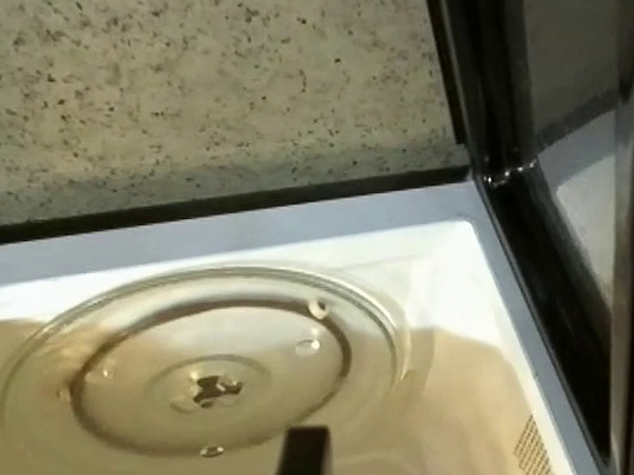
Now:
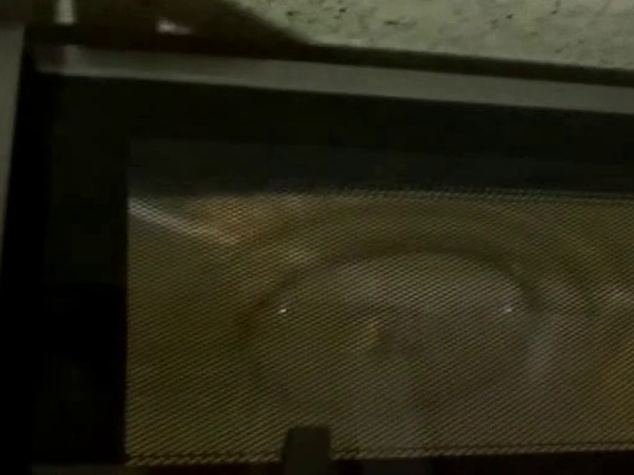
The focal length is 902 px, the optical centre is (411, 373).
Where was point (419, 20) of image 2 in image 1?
[183, 112]
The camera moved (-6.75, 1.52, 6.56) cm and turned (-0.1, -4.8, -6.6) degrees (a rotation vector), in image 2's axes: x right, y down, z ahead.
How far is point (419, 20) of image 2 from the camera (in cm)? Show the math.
Same point in image 1: (183, 112)
Lens distortion: small
Corrected for the turn = (183, 112) rotated by (0.1, 4.8, 6.6) degrees = (293, 95)
Disparity in x = 293 − 419 = -126 px
Pixels from centre = 293 − 411 = -118 px
Depth = (focal length × move right − pixels from centre × move ahead) ÷ disparity = (902 × (-6.75) − (-118) × 6.56) ÷ (-126) = (-6088.5 − (-774.08)) ÷ (-126) = -5314.42 ÷ (-126) = 42.2 cm
